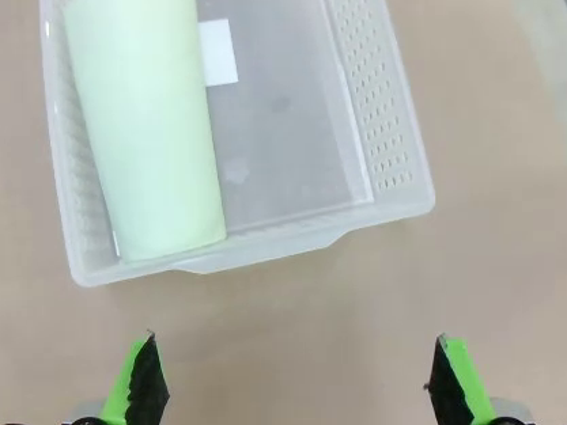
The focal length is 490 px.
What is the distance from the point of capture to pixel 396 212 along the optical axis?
0.29m

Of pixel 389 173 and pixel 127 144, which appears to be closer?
pixel 127 144

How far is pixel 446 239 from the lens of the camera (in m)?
0.36

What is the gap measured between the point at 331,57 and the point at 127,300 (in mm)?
233

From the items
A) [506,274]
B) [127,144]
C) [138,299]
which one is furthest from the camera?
[506,274]

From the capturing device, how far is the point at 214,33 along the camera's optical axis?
354mm

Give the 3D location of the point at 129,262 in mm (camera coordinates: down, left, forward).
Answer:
(28, 86, 267)

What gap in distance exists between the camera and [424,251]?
35.4cm

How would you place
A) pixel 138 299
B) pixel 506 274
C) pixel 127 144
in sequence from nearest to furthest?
pixel 127 144 < pixel 138 299 < pixel 506 274

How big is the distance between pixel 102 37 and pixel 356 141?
19.5 centimetres

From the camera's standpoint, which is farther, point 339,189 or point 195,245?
point 339,189

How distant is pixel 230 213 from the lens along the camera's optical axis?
340mm

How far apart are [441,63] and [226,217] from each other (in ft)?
0.70

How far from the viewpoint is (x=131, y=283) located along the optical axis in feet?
1.07

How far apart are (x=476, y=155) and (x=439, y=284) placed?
0.11m

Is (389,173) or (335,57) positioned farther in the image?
(335,57)

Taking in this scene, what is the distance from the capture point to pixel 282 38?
1.185ft

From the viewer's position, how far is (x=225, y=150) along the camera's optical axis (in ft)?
1.13

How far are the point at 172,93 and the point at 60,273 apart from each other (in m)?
0.16

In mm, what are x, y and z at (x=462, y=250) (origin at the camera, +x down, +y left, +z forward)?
(29, -137, 359)

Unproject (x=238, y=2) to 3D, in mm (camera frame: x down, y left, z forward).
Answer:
(-164, 36, 361)

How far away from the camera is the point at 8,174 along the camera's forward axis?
1.057 feet

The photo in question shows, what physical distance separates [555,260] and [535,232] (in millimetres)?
31
